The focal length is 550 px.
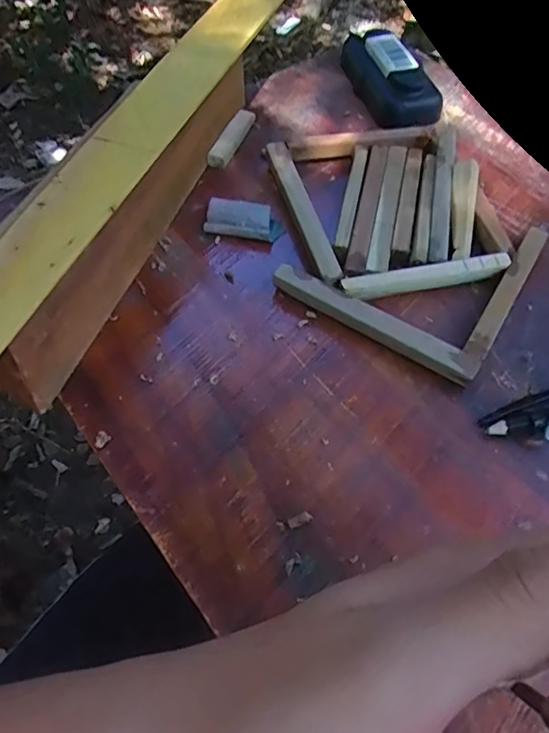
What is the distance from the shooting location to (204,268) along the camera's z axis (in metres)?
0.335

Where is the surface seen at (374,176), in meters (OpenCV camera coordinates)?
(0.068, -0.128, 0.370)

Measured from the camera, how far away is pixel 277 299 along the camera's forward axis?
0.322 metres

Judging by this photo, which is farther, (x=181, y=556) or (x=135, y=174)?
(x=135, y=174)

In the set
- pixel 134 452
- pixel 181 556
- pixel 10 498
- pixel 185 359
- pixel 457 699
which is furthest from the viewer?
pixel 10 498

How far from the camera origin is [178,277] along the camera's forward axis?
33.1cm

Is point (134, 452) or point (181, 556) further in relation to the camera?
point (134, 452)

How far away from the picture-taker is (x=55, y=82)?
2.238 metres

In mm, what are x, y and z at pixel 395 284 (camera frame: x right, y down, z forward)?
(70, -47, 319)

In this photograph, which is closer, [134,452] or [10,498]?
[134,452]

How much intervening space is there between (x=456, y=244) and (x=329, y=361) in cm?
11.4

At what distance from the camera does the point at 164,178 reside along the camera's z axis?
0.332 meters

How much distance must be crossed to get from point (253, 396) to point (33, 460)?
3.529ft

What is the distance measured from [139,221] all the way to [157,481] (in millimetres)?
150

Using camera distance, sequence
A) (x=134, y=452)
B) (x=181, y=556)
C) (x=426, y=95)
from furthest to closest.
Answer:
(x=426, y=95), (x=134, y=452), (x=181, y=556)

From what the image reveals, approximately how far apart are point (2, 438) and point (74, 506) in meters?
0.238

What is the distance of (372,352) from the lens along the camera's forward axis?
0.302 metres

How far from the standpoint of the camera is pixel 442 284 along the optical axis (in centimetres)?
32.5

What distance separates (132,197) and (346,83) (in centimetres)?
26.3

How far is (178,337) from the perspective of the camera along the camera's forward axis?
1.002ft

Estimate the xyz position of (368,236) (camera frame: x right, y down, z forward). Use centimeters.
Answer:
(5.8, -8.0, 33.5)

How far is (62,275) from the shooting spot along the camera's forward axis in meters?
0.252

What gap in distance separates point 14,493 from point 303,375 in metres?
1.074
